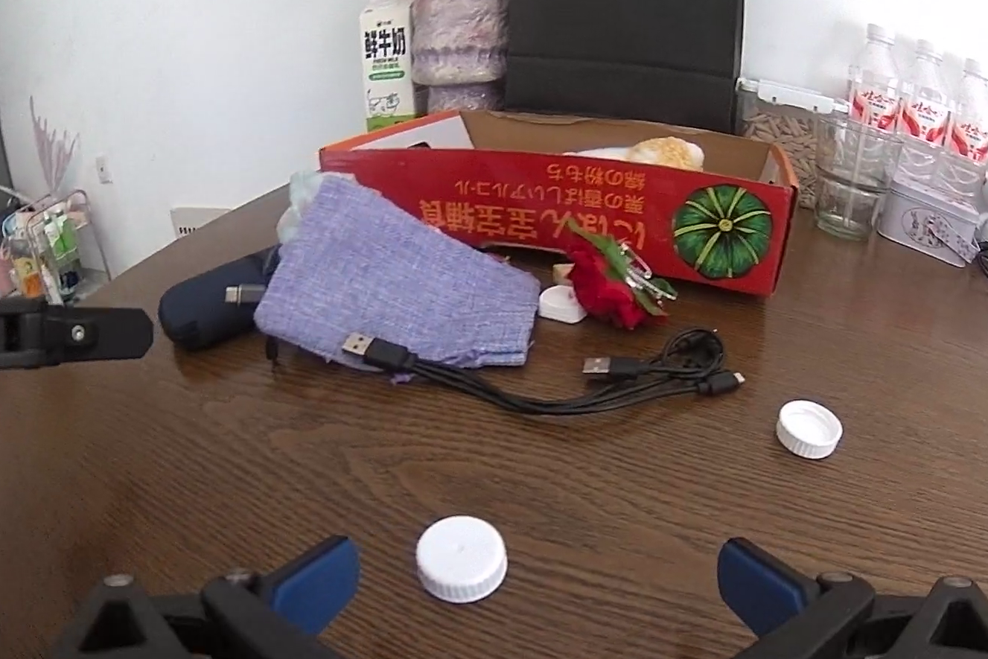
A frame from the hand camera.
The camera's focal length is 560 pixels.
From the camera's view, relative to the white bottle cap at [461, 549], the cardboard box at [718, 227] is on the right.
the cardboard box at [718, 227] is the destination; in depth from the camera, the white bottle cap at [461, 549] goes farther
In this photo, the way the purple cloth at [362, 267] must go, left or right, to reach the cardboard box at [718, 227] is right.
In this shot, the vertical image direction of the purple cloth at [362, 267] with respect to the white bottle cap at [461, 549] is up.
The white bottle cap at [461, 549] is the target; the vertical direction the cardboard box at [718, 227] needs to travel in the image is down.
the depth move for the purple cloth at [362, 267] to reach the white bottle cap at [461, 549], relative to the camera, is closer
